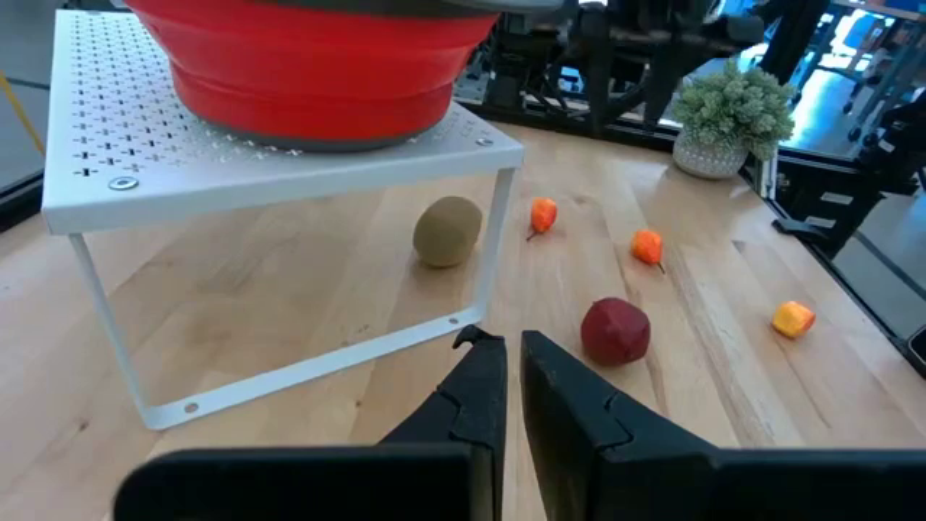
<question>In OpenGL-style texture coordinates with v = 0 at the bottom of the image, which has the smaller v, the olive-brown oval toy fruit at (449, 225) or the dark red ball-shaped toy fruit at (615, 324)?</question>
<answer>the dark red ball-shaped toy fruit</answer>
<question>To swap the dark red ball-shaped toy fruit at (615, 324) and the olive-brown oval toy fruit at (449, 225), which way should someone at the camera slide the olive-brown oval toy fruit at (449, 225), left or right?</question>
<answer>right</answer>
<question>Would a robot that believes the olive-brown oval toy fruit at (449, 225) is further right than the dark red ball-shaped toy fruit at (615, 324) in this view be mistaken?</question>
<answer>yes</answer>
